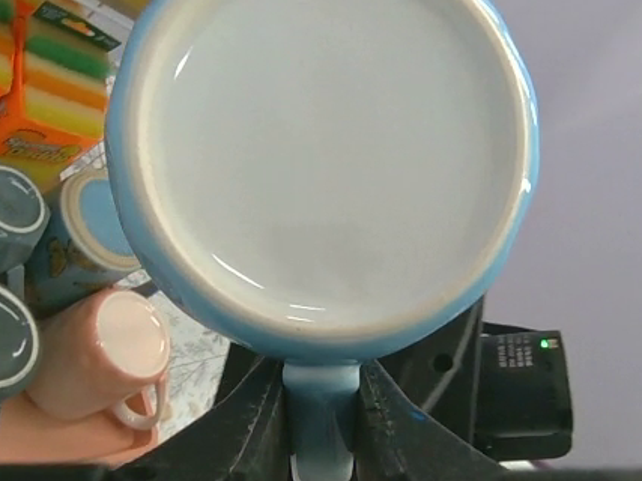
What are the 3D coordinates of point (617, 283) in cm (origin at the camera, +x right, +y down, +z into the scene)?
(37.8, 5.5, 74.2)

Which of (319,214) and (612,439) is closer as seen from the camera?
(319,214)

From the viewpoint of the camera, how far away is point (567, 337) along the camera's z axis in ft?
2.501

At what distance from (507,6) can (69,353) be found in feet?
2.442

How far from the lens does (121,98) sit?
0.342ft

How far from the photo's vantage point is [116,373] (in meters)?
0.424

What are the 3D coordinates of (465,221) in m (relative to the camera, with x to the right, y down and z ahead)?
(0.025, -0.003, 0.104)

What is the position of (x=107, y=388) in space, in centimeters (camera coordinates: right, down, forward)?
(-16.0, 11.1, 43.3)

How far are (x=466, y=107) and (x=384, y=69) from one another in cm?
1.6

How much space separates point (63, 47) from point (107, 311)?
199 millimetres

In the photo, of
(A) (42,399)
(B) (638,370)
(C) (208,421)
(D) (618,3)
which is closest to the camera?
(C) (208,421)

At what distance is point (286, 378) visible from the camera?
0.378 feet

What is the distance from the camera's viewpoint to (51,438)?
1.482 feet

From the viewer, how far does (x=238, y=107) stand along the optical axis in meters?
0.103

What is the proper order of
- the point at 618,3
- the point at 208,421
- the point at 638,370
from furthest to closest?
the point at 618,3
the point at 638,370
the point at 208,421

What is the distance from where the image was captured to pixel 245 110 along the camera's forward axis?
103mm

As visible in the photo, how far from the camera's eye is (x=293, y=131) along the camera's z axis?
0.103 meters

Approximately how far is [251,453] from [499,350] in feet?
0.822

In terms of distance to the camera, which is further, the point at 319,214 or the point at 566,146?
the point at 566,146

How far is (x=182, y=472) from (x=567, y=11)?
0.888 meters

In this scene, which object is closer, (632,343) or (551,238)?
(632,343)

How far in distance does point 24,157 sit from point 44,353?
0.504ft

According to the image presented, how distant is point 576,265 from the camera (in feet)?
2.526
